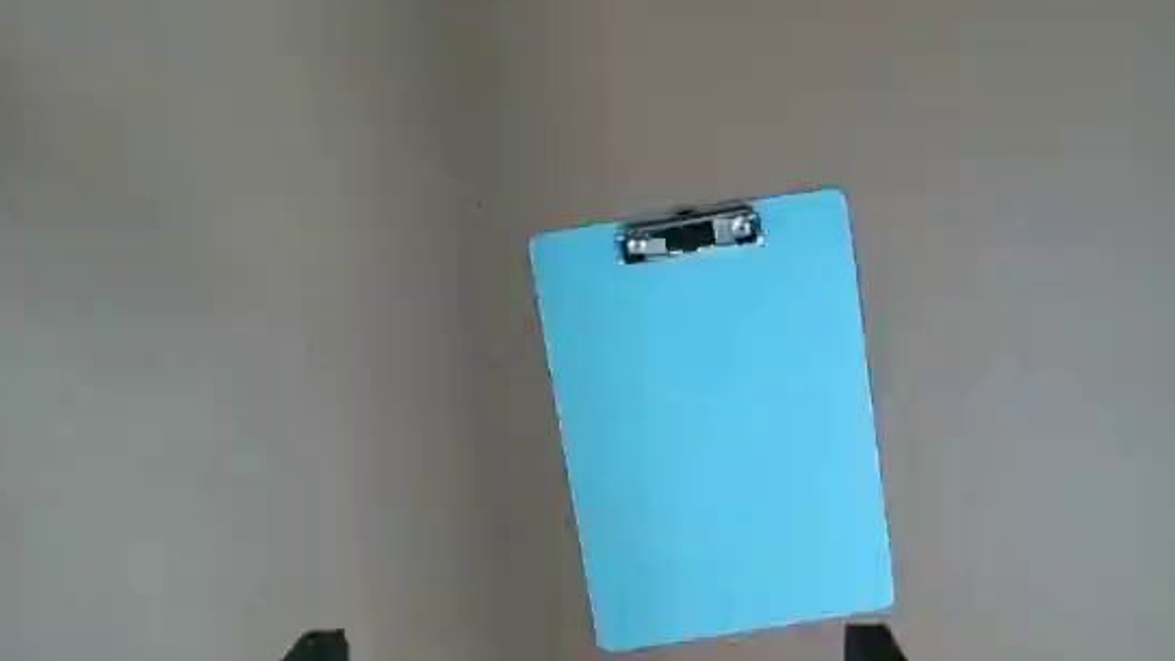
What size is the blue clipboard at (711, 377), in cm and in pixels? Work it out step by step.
True size ≈ 30.5 cm
Edges: (686, 212), (750, 629)
Apparent size = √((750 − 686)² + (629 − 212)²) = 422 px
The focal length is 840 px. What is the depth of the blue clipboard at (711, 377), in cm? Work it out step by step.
Distance = focal length × true size ÷ apparent size = 840 × 30.5 ÷ 422 = 60.7 cm
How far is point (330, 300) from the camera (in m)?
0.58
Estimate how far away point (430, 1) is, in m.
0.56
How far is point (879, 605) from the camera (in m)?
0.61
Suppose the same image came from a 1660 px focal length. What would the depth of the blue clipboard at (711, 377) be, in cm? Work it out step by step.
Distance = focal length × true size ÷ apparent size = 1660 × 30.5 ÷ 422 = 120.0 cm
